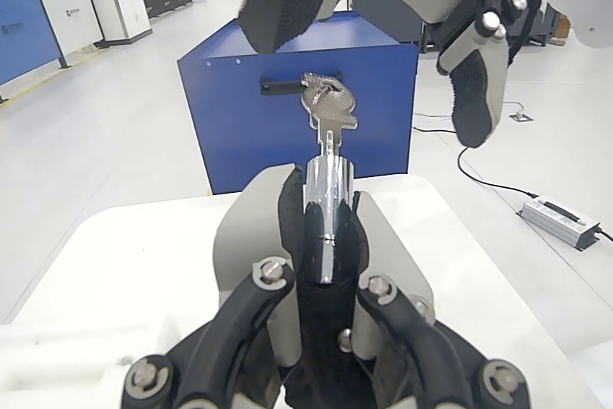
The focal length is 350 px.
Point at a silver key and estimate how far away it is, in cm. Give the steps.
Position in the image: (328, 101)
Opposite edges: (309, 116), (355, 99)
Size in the image = sqrt((355 - 309)^2 + (116 - 99)^2) = 49 px
Physical size: about 2.3 cm
Distance from the camera = focal length * physical size / size in the image = 350 * 2.3 / 49 = 16.4 cm
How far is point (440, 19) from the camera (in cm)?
17.3
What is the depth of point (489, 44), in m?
0.155
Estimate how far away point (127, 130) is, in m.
2.527
